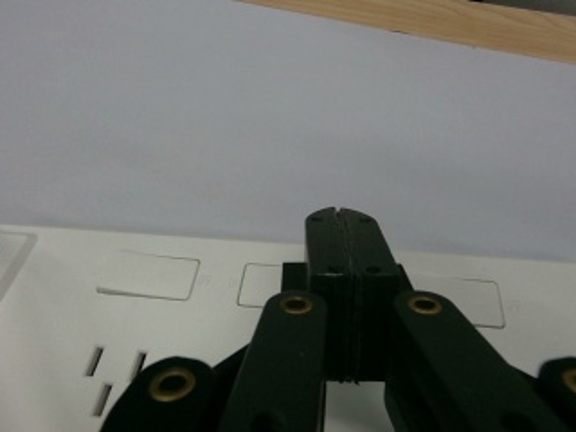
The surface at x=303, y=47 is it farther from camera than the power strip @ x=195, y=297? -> Yes.
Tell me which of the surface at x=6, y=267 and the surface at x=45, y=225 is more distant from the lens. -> The surface at x=45, y=225.
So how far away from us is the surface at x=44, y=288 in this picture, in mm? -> 122 millimeters.
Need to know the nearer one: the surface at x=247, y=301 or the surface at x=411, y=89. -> The surface at x=247, y=301.
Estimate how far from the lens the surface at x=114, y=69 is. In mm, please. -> 236 millimeters.
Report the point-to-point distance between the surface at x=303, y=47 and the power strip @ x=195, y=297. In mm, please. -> 175 millimeters.
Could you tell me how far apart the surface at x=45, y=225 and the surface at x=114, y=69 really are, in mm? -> 114 millimeters.
